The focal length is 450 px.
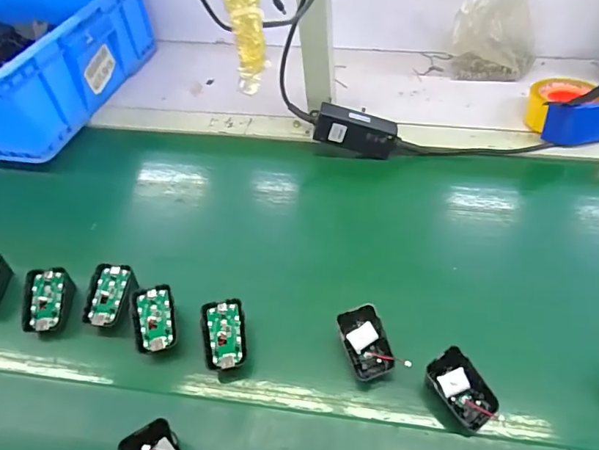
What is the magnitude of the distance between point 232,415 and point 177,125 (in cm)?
47.8

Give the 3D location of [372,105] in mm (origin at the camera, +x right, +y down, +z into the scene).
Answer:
(122, -200, 747)

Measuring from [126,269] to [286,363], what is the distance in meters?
0.209

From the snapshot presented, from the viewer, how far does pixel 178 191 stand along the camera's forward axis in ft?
2.177

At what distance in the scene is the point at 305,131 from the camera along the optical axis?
2.338 feet

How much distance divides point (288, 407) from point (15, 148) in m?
0.557

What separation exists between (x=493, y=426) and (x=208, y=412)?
0.270 m

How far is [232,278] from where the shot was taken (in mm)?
575

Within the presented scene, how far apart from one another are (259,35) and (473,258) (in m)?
0.453

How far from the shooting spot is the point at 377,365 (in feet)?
1.487

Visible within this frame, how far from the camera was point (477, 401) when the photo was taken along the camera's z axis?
0.416m

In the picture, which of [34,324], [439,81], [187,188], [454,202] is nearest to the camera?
[34,324]

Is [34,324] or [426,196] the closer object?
[34,324]

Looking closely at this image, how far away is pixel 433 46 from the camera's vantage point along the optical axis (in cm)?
87.9

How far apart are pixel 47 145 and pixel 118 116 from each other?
0.127 metres

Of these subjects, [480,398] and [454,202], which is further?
[454,202]

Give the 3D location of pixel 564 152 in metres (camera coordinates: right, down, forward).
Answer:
(0.385, -0.105, 0.624)

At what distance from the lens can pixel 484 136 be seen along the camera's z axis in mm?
668

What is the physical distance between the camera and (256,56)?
0.212 meters

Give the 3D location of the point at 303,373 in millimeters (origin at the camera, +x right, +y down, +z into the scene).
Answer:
(6, 158, 488)

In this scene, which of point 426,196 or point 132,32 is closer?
point 426,196

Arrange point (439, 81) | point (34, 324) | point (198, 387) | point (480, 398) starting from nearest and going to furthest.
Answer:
point (480, 398) → point (198, 387) → point (34, 324) → point (439, 81)

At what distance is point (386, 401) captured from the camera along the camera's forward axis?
17.54 inches
